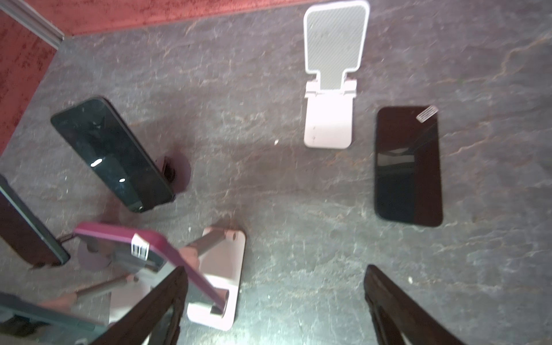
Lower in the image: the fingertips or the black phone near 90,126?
the fingertips
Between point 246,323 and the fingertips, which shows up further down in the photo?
point 246,323
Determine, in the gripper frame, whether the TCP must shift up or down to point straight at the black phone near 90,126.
up
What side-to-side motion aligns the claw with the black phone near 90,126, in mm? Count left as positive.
208
